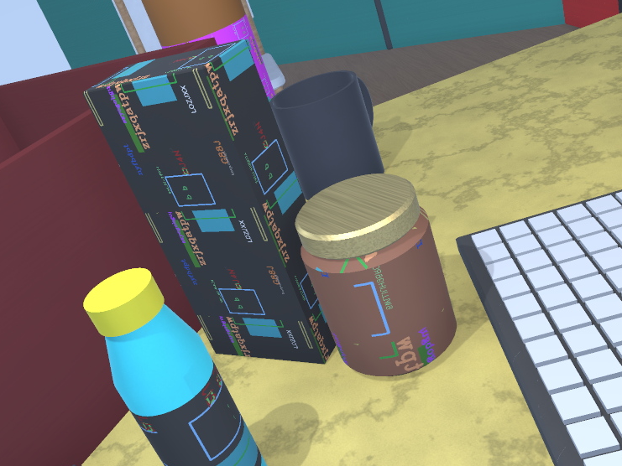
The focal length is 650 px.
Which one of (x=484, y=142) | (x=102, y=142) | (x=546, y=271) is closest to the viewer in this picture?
(x=546, y=271)

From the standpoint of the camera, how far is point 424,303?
34.3 centimetres

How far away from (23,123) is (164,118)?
0.370 meters

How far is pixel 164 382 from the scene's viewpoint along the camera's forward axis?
273 mm

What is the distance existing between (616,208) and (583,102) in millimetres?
217

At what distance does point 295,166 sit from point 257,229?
23.9cm

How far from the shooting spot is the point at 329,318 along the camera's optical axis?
0.360 m

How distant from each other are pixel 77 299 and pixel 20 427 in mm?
76

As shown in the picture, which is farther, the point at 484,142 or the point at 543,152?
the point at 484,142

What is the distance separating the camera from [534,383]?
0.311m

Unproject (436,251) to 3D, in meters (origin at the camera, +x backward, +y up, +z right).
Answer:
(-0.352, -0.010, 0.067)

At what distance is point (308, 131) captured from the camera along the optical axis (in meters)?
0.547

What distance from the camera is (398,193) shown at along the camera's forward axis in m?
0.339

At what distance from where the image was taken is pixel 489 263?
0.401 m

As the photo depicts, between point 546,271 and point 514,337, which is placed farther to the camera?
point 546,271

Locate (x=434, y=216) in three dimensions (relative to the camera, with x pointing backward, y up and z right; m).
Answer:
(-0.502, 0.013, 0.095)

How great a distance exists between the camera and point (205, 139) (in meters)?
0.332

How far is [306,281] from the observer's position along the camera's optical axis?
37.8cm

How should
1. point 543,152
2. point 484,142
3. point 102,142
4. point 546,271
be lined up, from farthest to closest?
point 484,142, point 543,152, point 102,142, point 546,271

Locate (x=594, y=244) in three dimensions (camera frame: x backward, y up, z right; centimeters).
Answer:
(-38.2, -0.7, 16.6)

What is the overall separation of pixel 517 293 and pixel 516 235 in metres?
0.061

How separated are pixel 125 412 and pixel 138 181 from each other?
5.94 inches

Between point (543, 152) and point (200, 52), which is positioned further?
point (543, 152)
